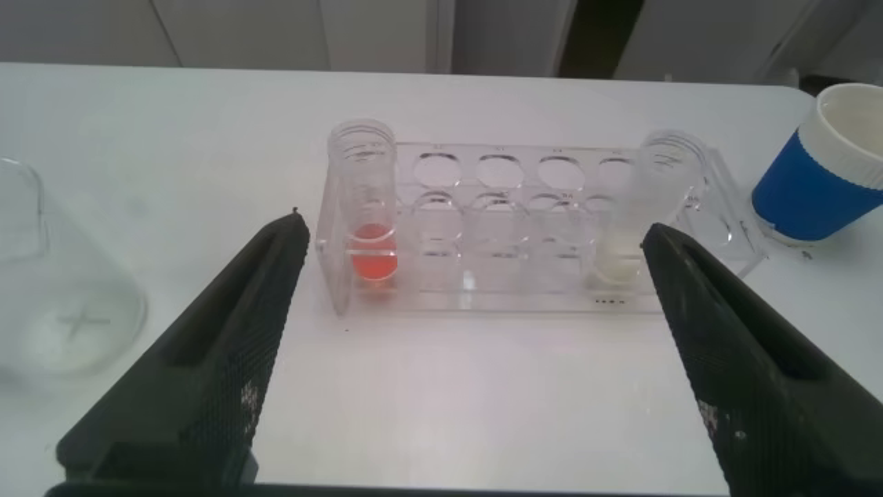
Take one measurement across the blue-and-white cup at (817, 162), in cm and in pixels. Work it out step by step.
Physical size ≈ 9.6 cm
Opposite edges: (817, 98), (817, 239)
Size in the image = 239 - 98 = 141 px
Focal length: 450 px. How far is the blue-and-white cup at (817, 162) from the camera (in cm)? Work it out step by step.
Depth = focal length * physical size / size in the image = 450 * 9.6 / 141 = 30.6 cm
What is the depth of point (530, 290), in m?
0.286
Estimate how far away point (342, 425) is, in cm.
24.1
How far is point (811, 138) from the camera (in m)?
0.277
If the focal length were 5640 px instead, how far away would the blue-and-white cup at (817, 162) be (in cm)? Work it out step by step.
Depth = focal length * physical size / size in the image = 5640 * 9.6 / 141 = 384.0 cm
